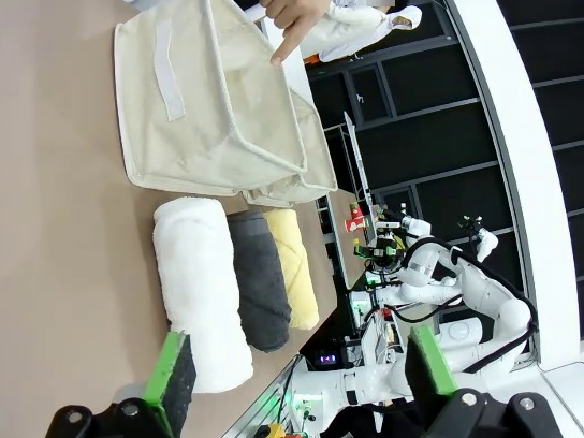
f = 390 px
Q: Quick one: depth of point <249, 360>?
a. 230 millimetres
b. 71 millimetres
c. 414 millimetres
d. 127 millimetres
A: c
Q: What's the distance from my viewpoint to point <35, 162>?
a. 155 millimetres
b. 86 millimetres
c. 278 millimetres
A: c
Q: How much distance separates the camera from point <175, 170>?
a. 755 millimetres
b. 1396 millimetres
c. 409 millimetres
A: c
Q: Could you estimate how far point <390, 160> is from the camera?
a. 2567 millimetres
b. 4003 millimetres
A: b
